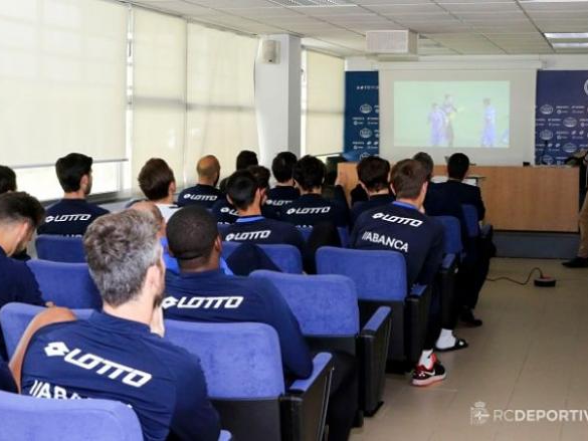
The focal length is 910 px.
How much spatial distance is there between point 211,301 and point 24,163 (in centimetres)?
483

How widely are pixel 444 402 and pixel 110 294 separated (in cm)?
316

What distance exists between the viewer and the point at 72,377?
2073 mm

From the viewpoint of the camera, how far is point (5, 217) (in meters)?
3.37

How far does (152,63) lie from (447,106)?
5.96m

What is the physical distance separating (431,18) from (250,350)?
7.35 m

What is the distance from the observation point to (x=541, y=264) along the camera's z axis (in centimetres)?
996

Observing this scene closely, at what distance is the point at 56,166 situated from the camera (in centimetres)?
546

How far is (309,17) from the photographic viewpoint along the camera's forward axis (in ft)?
31.3

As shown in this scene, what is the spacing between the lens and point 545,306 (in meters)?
7.56

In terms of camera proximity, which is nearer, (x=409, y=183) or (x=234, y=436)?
(x=234, y=436)

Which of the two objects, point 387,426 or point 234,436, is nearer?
point 234,436

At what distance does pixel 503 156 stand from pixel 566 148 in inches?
38.3

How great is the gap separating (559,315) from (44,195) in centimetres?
448

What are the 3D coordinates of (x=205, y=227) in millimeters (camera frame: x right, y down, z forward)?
(-291, 23, 2984)

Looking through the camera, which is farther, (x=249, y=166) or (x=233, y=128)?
(x=233, y=128)

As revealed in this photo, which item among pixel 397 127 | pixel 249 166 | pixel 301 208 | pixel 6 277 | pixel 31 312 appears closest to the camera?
pixel 31 312

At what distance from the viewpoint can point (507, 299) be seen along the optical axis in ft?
25.7

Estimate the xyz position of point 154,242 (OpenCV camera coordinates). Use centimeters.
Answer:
(-32, 5, 210)

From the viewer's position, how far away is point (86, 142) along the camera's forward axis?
831cm

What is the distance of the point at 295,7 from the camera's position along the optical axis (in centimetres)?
876

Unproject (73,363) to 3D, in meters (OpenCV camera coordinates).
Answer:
(-0.50, 0.33, 2.07)

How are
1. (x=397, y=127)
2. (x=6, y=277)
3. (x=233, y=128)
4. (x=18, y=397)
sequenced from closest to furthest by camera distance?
(x=18, y=397) < (x=6, y=277) < (x=233, y=128) < (x=397, y=127)
